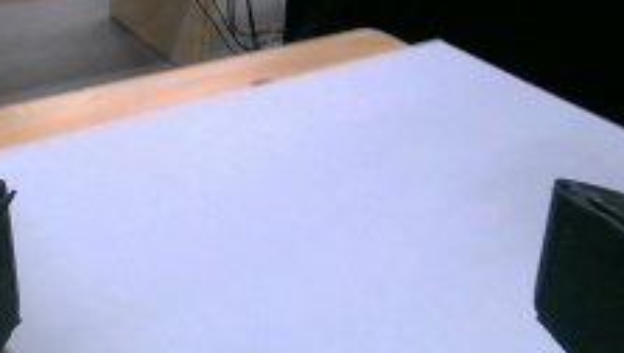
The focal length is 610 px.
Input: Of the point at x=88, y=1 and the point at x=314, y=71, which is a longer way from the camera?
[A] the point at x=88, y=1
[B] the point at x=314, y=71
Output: A
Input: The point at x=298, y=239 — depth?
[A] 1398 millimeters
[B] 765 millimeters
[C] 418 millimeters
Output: C
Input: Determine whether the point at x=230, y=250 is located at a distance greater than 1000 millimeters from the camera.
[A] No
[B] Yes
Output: A
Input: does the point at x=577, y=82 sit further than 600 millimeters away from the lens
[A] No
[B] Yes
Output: B
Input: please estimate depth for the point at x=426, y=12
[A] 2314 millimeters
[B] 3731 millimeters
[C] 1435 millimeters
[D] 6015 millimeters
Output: C
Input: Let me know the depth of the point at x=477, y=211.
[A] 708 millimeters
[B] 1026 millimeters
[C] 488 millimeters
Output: C
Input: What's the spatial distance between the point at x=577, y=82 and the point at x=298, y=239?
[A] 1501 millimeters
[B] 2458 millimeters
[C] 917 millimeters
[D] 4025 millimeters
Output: C
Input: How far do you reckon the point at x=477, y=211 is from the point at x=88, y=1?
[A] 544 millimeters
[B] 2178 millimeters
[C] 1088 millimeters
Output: B
